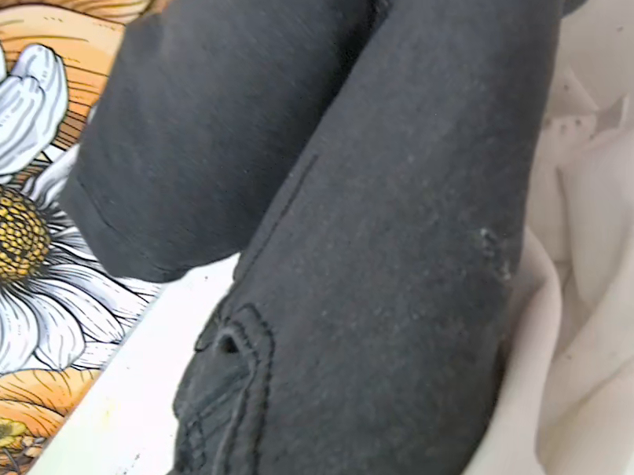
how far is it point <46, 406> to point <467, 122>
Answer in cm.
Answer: It comes to 66.3 centimeters.
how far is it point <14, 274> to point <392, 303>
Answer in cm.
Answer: It comes to 50.4 centimeters.
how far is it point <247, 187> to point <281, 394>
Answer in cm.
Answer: It comes to 12.7 centimeters.
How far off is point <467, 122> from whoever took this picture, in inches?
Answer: Roughly 4.7 inches.
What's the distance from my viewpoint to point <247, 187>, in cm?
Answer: Point <247, 187> sits about 22.1 centimeters away.
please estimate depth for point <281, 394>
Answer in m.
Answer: The depth is 0.104 meters.
